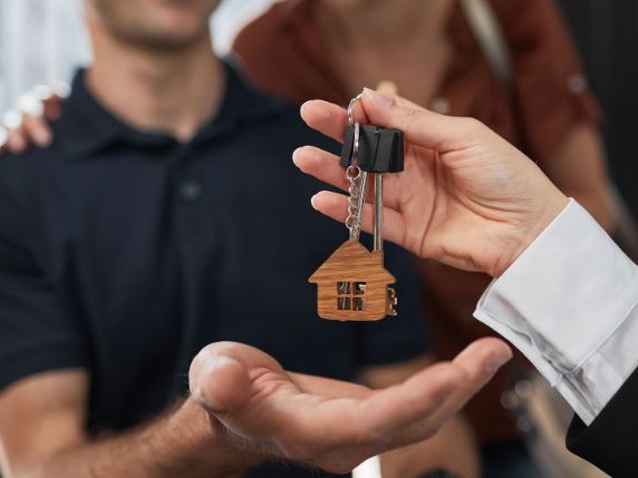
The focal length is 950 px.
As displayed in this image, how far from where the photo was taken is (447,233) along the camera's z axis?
55cm

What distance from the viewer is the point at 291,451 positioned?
18.1 inches

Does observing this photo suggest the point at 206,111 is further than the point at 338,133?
Yes

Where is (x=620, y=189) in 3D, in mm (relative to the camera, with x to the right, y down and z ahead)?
(496, -81, 1568)

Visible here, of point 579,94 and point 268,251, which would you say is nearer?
point 268,251

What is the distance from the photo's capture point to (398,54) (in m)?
0.81

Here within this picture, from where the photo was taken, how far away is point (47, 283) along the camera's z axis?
32.1 inches

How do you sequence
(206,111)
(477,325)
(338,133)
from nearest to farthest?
(338,133), (477,325), (206,111)

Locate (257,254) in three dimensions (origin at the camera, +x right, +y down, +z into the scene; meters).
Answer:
(-0.05, 0.01, 0.80)

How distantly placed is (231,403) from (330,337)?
365 millimetres

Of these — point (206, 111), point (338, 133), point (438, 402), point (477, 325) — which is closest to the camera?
point (438, 402)

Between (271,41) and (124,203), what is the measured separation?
0.73 feet

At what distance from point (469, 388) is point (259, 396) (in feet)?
0.36

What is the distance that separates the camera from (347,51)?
33.2 inches

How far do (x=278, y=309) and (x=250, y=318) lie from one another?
0.08 ft

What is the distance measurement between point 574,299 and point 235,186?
0.38m

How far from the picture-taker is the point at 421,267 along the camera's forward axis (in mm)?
793

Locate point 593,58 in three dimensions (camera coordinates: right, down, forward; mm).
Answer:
(437, -287, 1514)

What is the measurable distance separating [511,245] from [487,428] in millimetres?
338

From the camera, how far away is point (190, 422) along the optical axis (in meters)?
0.55

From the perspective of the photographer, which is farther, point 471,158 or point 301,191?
point 301,191

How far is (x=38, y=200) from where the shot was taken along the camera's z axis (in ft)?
2.70

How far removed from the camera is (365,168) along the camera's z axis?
0.49 m
